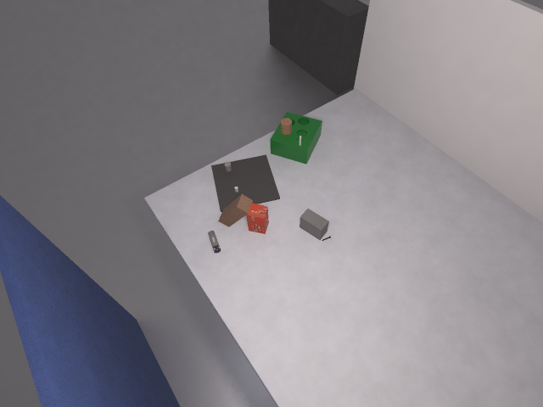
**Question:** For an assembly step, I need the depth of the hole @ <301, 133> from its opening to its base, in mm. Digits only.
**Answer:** 10

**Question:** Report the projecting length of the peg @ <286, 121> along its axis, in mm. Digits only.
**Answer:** 44

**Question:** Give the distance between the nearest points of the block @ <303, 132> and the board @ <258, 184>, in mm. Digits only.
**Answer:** 21

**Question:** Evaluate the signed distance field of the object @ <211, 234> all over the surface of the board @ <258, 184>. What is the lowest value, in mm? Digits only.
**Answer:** 80

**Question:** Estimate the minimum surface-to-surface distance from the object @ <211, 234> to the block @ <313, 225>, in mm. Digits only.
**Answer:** 252

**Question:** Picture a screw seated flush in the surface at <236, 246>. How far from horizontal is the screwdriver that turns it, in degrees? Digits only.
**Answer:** 90

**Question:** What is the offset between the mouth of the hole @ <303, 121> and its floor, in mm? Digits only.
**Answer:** 19

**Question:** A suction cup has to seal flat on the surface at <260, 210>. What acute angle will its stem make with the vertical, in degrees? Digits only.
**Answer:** 1

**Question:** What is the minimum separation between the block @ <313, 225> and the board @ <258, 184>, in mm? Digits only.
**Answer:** 117

